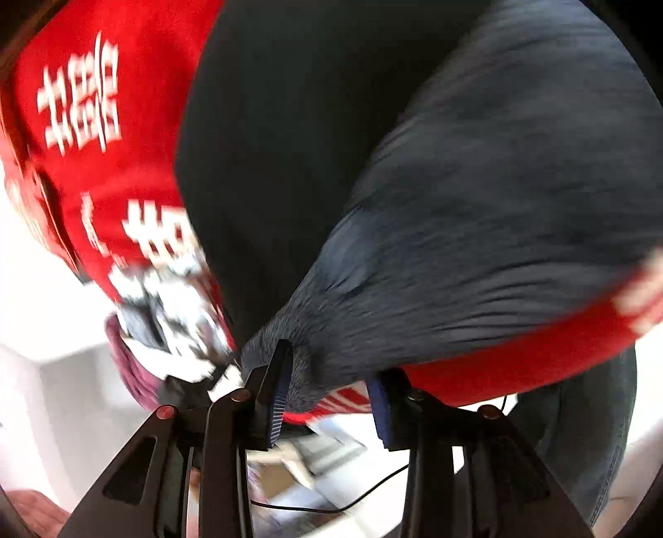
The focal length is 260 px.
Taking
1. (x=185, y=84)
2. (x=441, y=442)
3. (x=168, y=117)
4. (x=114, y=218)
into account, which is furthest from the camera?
(x=114, y=218)

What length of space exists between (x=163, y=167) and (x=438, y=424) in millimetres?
605

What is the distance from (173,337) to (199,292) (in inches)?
5.94

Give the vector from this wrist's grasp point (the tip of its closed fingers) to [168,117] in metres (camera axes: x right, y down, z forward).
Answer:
(-0.282, -0.332, 0.192)

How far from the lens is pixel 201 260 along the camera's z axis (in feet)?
2.211

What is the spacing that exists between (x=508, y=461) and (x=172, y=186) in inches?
26.92

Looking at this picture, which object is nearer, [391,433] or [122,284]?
[391,433]

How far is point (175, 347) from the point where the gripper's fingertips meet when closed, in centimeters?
64.9

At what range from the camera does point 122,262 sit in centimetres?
63.7

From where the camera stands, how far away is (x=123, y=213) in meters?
0.508

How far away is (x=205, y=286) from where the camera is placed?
0.678m

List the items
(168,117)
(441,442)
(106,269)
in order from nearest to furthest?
(441,442) → (168,117) → (106,269)

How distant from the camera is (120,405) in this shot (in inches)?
79.62

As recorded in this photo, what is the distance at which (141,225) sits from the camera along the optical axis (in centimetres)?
55.7

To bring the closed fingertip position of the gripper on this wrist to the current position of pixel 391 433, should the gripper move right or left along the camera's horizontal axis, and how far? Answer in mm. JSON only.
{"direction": "right", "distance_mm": 18}

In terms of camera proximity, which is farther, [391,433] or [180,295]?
[180,295]

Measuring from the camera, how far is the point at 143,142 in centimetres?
35.1

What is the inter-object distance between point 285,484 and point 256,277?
269.8 cm

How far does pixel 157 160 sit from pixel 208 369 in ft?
1.803

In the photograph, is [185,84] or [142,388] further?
[142,388]

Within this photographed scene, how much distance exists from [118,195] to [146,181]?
0.346 feet

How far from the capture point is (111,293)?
2.415 ft

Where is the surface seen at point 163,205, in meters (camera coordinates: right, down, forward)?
(-0.408, -0.194, 0.536)

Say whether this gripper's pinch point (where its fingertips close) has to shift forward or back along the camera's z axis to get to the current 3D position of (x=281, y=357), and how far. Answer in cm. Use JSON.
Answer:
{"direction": "back", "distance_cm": 2.5}

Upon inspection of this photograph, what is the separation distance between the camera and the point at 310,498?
1.945 meters

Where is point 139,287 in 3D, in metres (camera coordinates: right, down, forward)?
(-0.579, 0.016, 0.650)

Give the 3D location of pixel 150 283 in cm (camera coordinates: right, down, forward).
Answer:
(-53.3, 0.4, 65.1)
